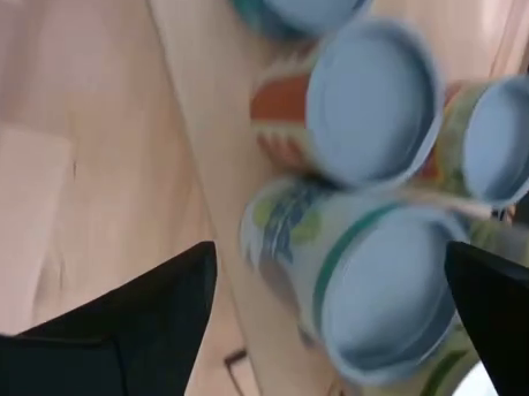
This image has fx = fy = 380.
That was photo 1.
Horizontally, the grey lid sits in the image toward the right.
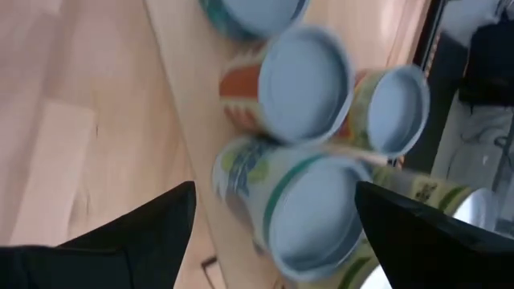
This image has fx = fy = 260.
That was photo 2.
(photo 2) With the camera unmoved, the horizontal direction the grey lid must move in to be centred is left.
